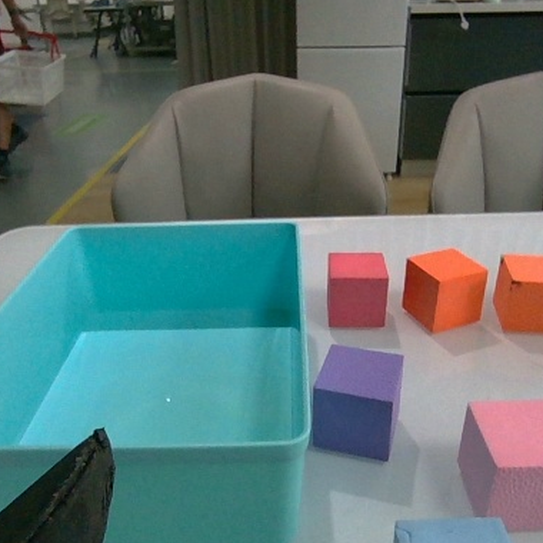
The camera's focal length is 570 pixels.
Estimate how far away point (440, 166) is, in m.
0.998
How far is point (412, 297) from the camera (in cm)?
59.9
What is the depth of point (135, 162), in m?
1.019
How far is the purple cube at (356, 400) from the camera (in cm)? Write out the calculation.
True size ≈ 7.9 cm
Opposite edges: (348, 452), (364, 349)
Apparent size = √((364 − 348)² + (452 − 349)²) = 104 px
Distance = focal length × true size ÷ apparent size = 570 × 7.9 ÷ 104 = 43.3 cm
